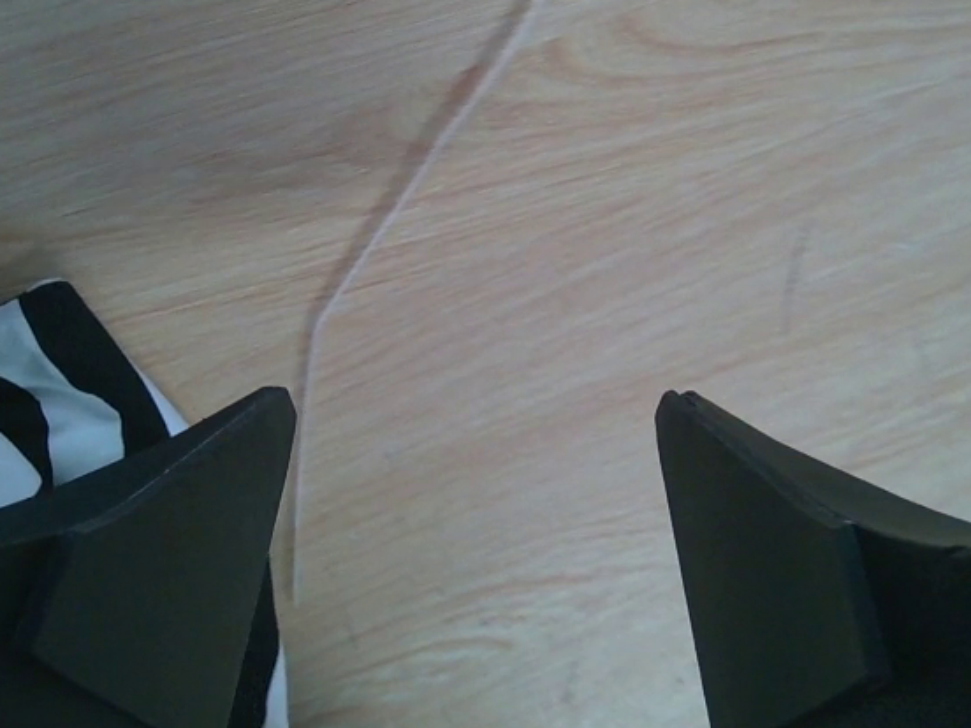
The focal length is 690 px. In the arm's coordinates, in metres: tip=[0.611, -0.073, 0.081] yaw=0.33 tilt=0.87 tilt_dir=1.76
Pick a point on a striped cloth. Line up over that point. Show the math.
Striped cloth: pixel (25, 398)
Where the gripper would land: (413, 383)
Error right in the image ≈ -0.109 m
Error up in the image ≈ -0.002 m
Image right, in the arm's axes = (cos(yaw), sin(yaw)) = (cos(0.33), sin(0.33)) = (0.946, 0.324)
Image up, in the arm's axes = (-sin(yaw), cos(yaw)) = (-0.324, 0.946)
Move = error right × image right + error up × image up = -0.109 × (0.946, 0.324) + (-0.002) × (-0.324, 0.946) = (-0.102, -0.037) m
Target = tip + move = (0.611, -0.073) + (-0.102, -0.037) = (0.509, -0.110) m
Length of the move = √((-0.102)² + (-0.037)²) = 0.109 m
Lined up already (within 0.02 m)? 0.109 ≥ 0.02, so no
